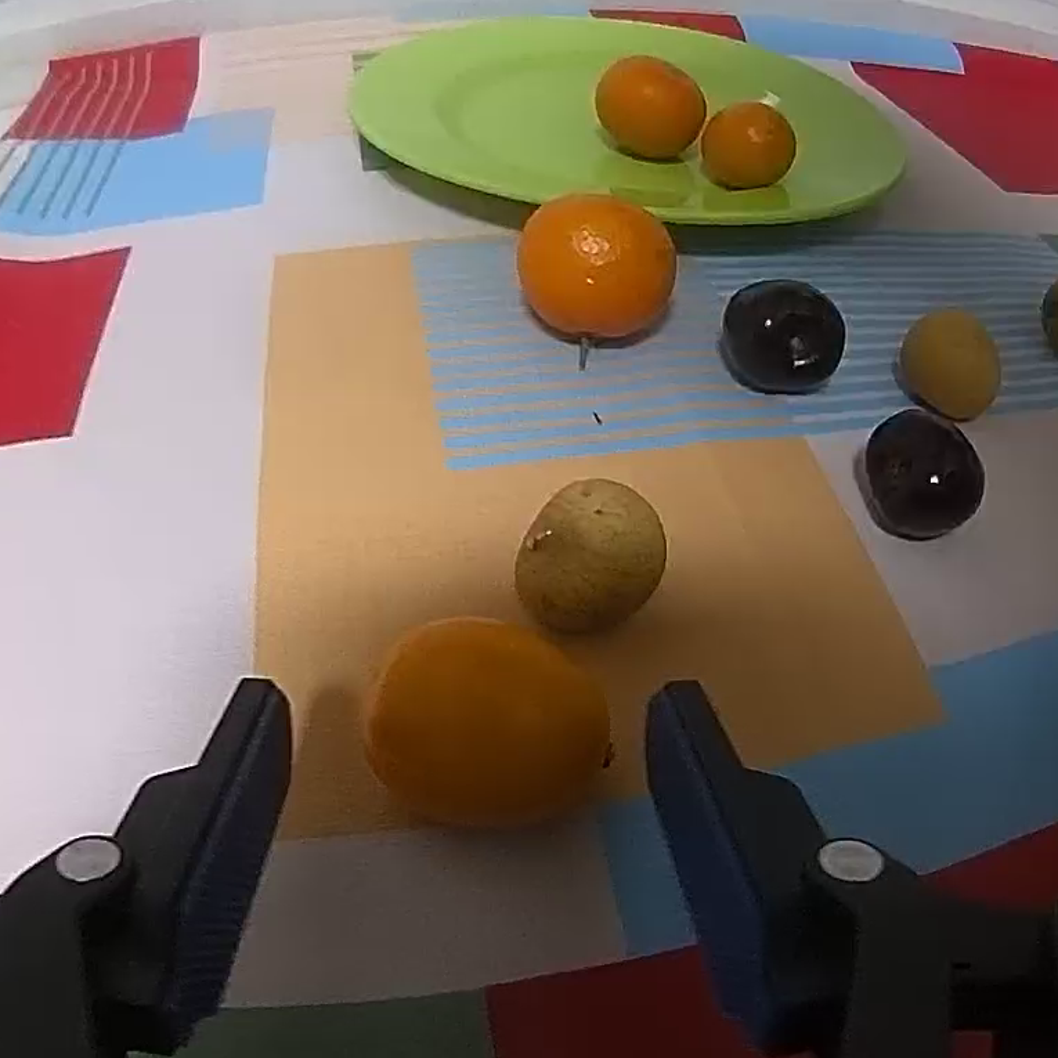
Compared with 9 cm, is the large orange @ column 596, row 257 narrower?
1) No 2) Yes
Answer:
2
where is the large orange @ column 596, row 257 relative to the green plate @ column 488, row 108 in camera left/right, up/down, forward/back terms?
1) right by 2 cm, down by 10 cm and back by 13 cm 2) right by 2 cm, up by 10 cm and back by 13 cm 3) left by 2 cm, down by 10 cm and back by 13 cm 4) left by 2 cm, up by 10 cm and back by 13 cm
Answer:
1
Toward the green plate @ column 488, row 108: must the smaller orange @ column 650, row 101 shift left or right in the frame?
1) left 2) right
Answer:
1
